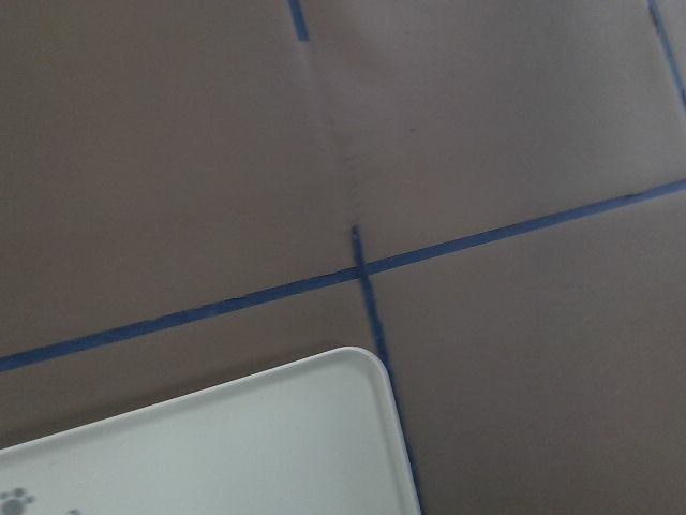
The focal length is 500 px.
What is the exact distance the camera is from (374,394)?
15.86 inches

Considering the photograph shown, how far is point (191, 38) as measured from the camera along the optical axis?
42.0cm

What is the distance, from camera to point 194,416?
1.225 ft

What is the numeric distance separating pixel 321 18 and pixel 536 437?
41.3cm

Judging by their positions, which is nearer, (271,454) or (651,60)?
(271,454)

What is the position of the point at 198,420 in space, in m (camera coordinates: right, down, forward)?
(-0.108, 0.120, 0.374)

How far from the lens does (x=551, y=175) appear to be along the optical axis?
18.57 inches

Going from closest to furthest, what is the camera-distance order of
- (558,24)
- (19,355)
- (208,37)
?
(19,355)
(208,37)
(558,24)

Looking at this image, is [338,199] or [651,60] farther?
[651,60]

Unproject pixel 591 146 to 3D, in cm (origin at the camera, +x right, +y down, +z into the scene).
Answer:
(24.1, -11.1, 48.6)

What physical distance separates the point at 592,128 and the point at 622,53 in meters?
0.096

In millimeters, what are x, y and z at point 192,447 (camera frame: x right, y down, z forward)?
(-112, 139, 370)

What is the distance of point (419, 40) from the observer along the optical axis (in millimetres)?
465

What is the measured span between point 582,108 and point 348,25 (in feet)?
0.795

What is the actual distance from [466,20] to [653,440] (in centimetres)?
42.7

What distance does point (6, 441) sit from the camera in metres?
0.346

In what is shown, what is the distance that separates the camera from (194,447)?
1.216 ft

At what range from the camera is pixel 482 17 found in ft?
1.584

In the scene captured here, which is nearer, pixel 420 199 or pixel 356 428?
pixel 356 428

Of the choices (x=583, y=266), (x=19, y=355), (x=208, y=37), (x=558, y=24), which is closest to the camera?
(x=19, y=355)

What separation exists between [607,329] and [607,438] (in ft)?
0.315

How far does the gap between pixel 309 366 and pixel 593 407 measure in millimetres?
259

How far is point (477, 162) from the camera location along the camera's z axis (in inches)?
18.00
